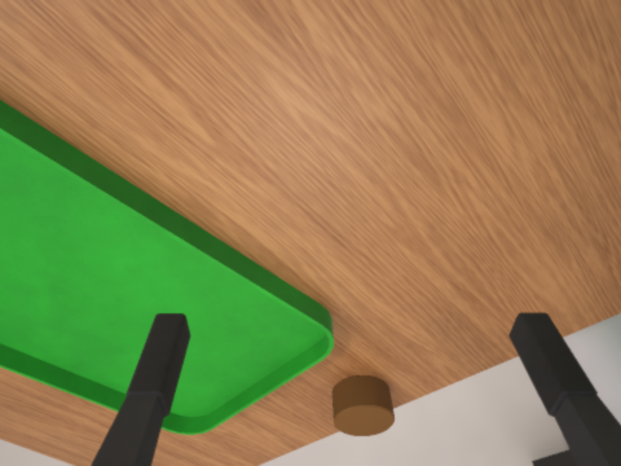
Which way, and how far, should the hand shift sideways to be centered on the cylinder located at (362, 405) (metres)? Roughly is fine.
Should be 0.03 m to the right.
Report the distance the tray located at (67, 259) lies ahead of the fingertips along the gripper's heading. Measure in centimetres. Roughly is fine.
Looks like 13 cm.
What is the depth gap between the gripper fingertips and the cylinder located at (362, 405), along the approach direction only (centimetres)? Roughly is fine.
That'd be 11 cm.
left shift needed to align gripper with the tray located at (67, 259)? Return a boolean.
True
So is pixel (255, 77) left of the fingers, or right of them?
Pretty sure it's left.
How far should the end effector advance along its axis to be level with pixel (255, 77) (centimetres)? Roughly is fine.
13 cm.
